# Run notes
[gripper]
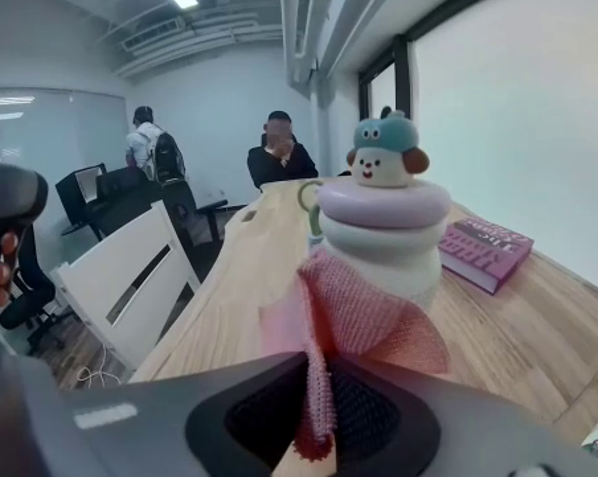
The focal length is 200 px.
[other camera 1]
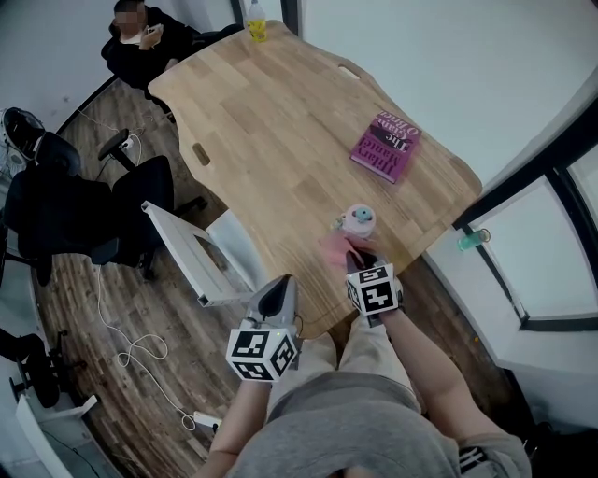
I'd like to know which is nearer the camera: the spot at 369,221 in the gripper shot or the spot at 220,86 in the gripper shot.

The spot at 369,221 in the gripper shot

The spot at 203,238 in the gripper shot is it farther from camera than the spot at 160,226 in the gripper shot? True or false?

True

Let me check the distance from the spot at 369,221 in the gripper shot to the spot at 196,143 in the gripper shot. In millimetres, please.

3748 mm

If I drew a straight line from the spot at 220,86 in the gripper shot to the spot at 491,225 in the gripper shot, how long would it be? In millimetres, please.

3745 mm

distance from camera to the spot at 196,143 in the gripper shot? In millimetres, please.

3013 mm

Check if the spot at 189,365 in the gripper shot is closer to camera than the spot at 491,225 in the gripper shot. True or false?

True

